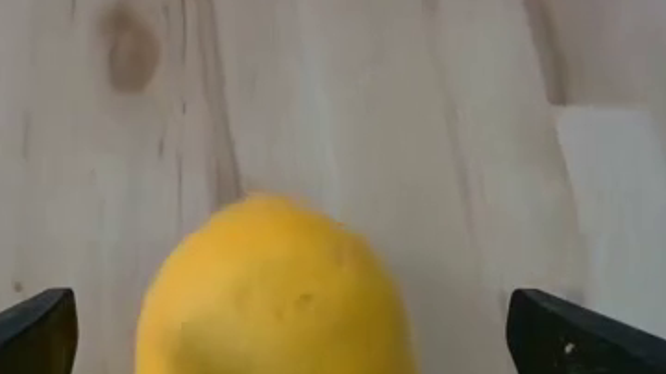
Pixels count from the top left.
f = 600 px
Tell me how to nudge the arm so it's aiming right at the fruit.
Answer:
Left 0.4 cm; down 1.3 cm.
